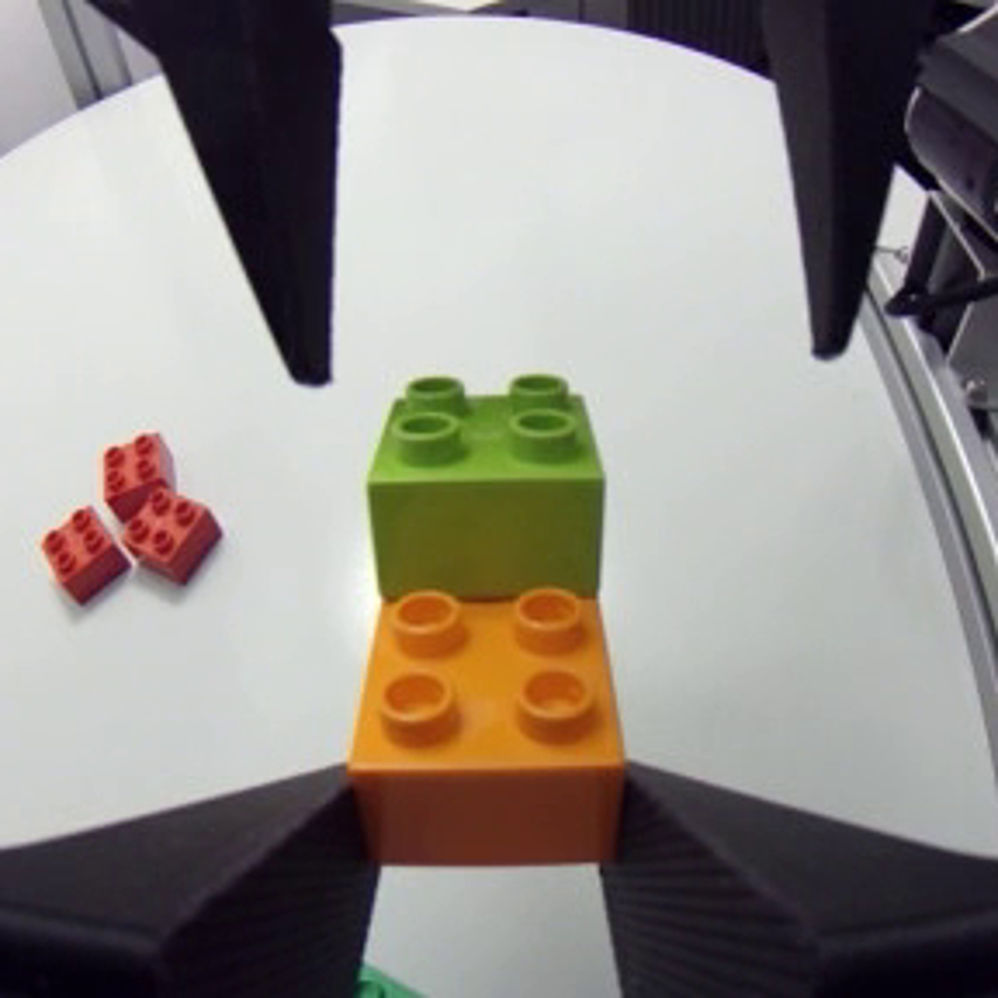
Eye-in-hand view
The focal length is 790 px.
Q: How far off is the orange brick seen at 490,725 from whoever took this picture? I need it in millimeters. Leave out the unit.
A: 92
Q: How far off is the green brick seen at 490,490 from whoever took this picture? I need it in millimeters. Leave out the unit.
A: 103
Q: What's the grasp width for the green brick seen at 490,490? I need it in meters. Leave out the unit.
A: 0.031
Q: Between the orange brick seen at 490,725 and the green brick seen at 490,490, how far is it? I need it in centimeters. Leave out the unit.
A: 3.1
